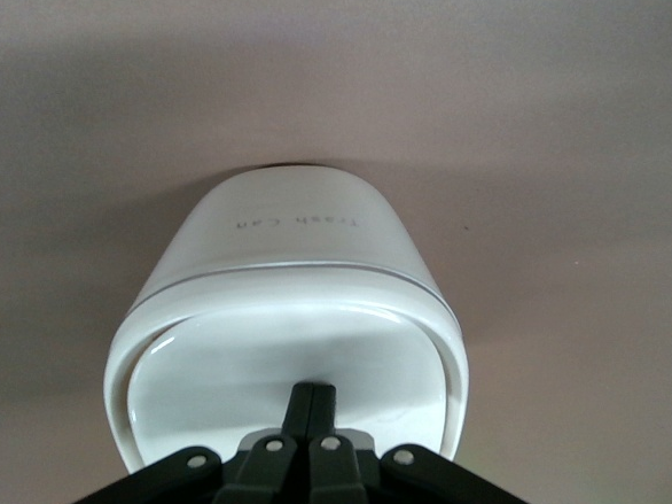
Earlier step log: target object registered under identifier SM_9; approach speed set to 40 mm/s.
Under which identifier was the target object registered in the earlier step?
The target object was registered under the identifier SM_9.

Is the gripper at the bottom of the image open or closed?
The gripper appears to be closed, as its fingertips are together.

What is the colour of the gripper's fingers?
Black

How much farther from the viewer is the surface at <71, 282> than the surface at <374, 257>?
122 millimetres

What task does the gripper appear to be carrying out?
The gripper appears to be reaching towards the lid of a small trash can, possibly to open or press it.

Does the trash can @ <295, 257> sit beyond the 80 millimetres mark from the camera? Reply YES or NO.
YES

